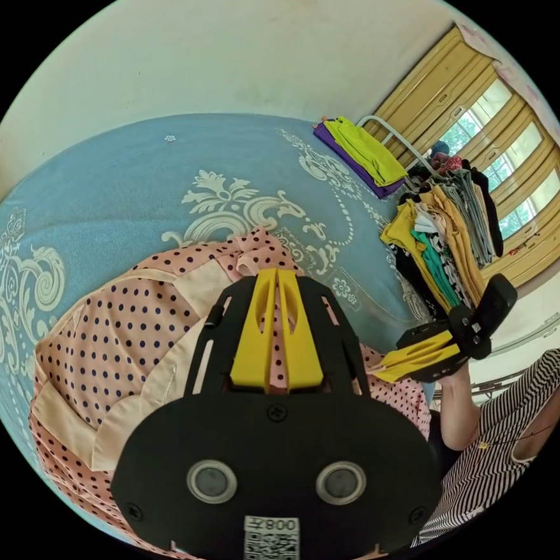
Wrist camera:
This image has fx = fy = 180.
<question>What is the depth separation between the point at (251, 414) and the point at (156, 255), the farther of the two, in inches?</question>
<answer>4</answer>
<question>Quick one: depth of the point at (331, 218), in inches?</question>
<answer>13</answer>
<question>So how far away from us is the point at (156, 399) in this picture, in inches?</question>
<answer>5</answer>
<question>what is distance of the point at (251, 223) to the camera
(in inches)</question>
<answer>9</answer>
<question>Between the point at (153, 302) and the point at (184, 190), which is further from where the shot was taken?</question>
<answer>point at (184, 190)</answer>
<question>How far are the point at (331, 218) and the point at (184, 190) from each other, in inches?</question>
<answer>10</answer>
